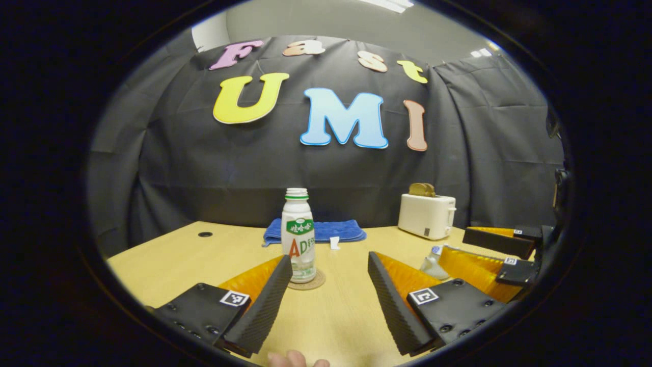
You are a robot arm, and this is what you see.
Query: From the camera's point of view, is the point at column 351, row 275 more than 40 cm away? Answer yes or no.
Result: no
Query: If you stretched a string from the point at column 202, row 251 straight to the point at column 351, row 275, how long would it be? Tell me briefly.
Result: 42.3 cm
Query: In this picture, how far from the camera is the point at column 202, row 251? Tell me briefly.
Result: Maybe 34.3 cm.
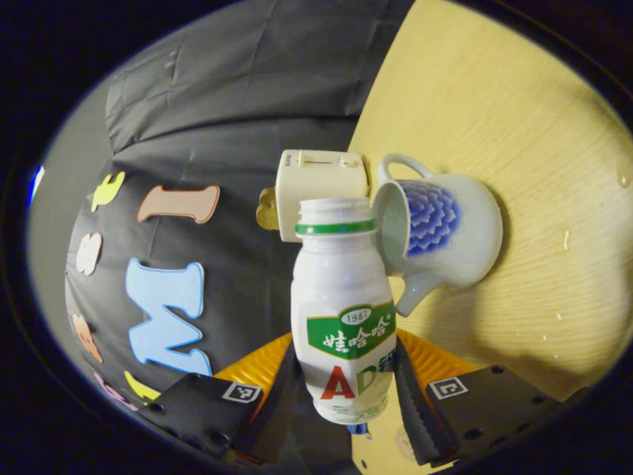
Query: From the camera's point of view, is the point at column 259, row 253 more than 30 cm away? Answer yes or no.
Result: yes
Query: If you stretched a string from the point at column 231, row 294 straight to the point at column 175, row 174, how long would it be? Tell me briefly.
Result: 53.3 cm
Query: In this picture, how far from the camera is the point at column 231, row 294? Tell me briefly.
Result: Maybe 47.0 cm.
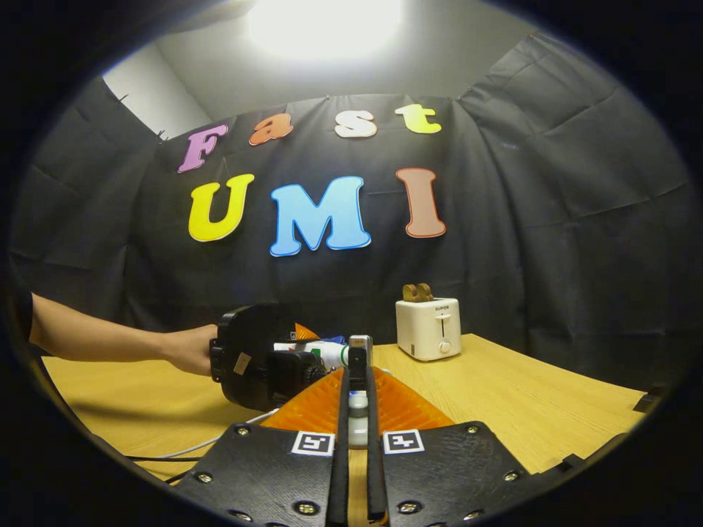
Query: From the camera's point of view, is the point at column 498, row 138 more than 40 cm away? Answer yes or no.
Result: yes
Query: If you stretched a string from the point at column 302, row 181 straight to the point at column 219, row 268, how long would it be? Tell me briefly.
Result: 50.3 cm
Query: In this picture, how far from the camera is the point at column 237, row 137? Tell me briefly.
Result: Maybe 95.8 cm.
